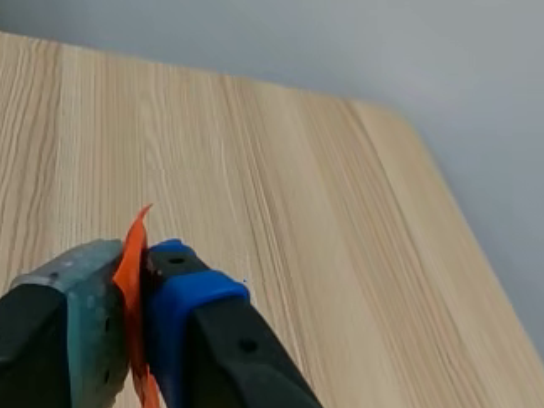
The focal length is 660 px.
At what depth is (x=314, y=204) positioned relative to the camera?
59.3 centimetres

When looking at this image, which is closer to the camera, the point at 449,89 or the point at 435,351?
the point at 435,351

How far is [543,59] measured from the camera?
0.685 metres

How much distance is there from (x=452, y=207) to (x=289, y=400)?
62.1 centimetres

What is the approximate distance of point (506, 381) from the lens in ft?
1.691

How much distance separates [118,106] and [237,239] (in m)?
0.176

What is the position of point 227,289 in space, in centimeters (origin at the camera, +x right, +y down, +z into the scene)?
(-0.7, 1.3, 10.1)

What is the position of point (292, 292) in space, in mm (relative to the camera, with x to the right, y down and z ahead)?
(15, 68, 504)

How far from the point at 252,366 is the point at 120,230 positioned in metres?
0.420

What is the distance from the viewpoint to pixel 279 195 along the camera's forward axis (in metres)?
0.585

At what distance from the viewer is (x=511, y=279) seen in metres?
0.813

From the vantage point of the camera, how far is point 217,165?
0.585 metres

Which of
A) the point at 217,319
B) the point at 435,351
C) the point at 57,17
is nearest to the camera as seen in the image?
the point at 217,319

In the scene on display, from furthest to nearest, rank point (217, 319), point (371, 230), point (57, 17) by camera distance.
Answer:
1. point (57, 17)
2. point (371, 230)
3. point (217, 319)

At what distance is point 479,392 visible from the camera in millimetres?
498

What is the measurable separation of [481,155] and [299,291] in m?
0.343

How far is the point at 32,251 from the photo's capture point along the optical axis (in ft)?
1.452

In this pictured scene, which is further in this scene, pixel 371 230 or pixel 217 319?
pixel 371 230

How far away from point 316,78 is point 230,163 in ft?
0.757

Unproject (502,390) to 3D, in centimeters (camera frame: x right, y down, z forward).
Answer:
(17.4, 14.2, 50.8)

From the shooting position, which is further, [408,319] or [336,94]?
[336,94]

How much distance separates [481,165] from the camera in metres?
0.760

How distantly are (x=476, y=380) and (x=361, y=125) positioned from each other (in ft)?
1.027
